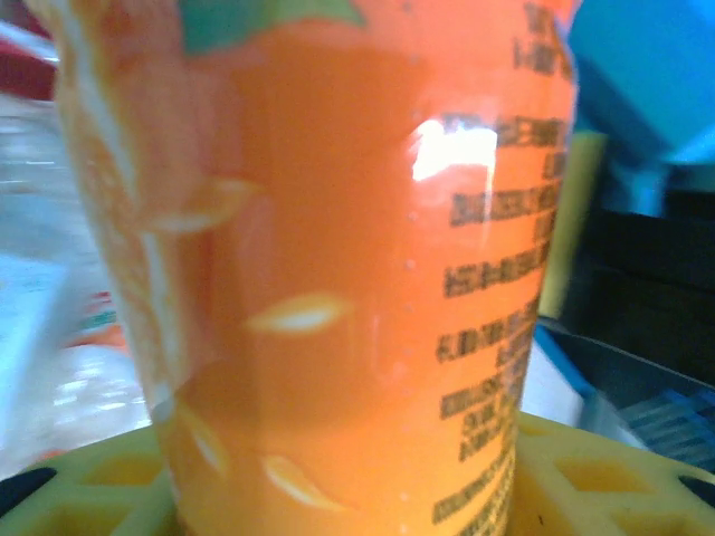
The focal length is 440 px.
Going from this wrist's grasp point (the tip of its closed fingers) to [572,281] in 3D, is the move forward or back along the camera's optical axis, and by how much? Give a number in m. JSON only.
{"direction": "forward", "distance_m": 0.046}

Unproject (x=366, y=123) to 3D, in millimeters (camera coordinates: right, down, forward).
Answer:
(1, -15, 44)

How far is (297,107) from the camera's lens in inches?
1.68

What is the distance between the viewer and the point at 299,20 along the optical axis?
0.134 feet

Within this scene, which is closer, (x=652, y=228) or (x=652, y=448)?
(x=652, y=228)

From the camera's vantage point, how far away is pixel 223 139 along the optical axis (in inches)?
1.72

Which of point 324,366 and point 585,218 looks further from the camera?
point 585,218

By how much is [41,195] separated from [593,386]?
0.778 meters

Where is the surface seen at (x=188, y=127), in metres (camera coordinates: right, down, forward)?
(-0.017, -0.014, 0.044)

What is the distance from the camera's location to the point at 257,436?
4.9 centimetres

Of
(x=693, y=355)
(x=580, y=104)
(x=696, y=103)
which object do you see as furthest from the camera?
(x=580, y=104)

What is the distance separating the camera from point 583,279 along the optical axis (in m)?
0.141

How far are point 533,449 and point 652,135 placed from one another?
2.143 feet

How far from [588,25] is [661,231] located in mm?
588

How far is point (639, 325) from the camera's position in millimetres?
130

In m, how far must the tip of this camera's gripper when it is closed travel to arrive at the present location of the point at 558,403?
0.608

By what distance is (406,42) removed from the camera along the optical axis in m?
0.043

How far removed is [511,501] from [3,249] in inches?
11.35

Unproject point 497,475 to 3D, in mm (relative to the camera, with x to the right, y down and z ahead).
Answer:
(20, 30, 62)

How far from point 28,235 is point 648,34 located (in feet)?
2.269

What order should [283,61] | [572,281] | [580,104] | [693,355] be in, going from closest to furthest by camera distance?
[283,61] → [693,355] → [572,281] → [580,104]

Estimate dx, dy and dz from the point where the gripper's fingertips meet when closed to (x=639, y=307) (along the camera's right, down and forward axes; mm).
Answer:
(84, -22, 38)

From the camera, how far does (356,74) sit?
0.140ft

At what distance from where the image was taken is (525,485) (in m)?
0.064

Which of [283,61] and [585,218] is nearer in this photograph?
[283,61]

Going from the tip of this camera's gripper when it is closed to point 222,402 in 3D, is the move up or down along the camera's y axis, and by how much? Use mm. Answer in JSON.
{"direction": "up", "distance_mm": 19}

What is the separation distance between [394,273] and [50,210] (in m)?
0.369
